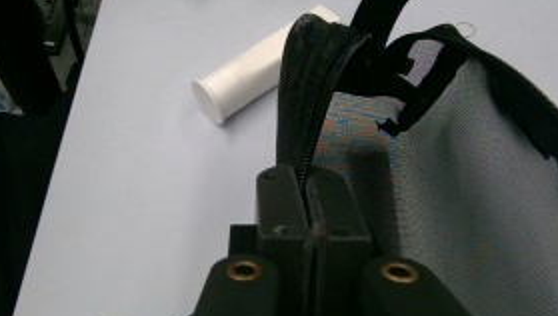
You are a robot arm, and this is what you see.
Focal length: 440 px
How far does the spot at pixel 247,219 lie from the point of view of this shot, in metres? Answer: ~0.208 metres
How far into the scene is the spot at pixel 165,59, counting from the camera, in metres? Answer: ~0.264 metres
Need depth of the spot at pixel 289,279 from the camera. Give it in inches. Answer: ~3.1 inches
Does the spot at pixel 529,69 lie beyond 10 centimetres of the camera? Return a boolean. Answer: true
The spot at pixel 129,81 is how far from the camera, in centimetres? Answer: ~25.6 centimetres
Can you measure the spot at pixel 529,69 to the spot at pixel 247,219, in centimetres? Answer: ~17.5 centimetres
